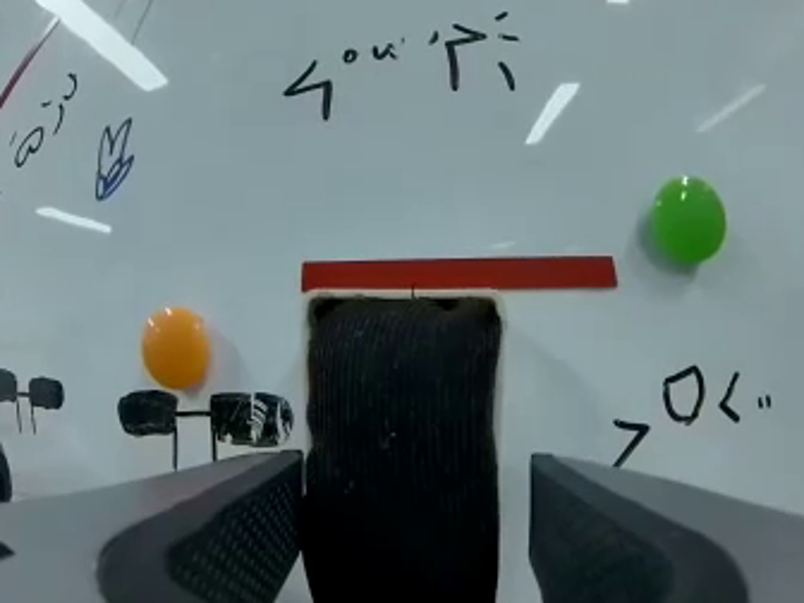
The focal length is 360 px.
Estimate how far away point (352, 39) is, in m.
0.127
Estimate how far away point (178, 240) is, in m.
0.126
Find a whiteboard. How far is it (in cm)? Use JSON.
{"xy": [431, 3], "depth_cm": 12.5}
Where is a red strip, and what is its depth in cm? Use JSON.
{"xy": [446, 271], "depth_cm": 11.6}
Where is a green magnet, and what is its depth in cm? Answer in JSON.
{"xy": [685, 211], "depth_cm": 10.3}
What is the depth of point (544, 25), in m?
0.121
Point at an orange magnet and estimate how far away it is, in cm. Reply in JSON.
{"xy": [175, 343], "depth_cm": 11.3}
